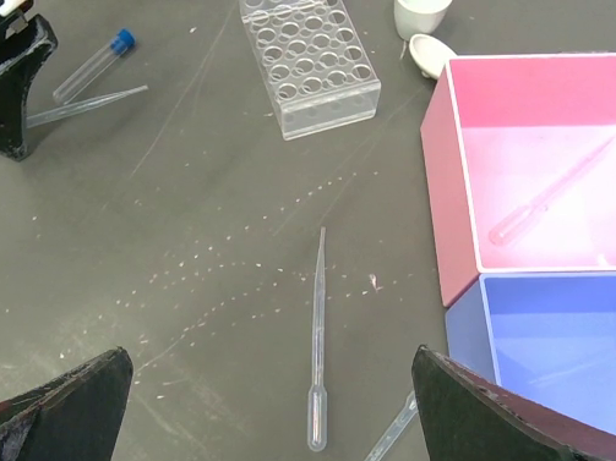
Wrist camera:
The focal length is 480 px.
If this image were split down the middle into two tiles, which tile would hold the part of the pink tray @ (550,147), right or left?
Answer: Right.
Could the gripper sweep through the whole left half of the photo and hit the part of the pink tray @ (550,147)?
Answer: No.
If this photo were flipped left-to-right, on which side would the blue tray @ (581,342) appear, right or left?
Answer: Left.
With x increasing rightward, is the step dx from the blue cap @ (124,42) to the image centre positive?
Answer: Yes.
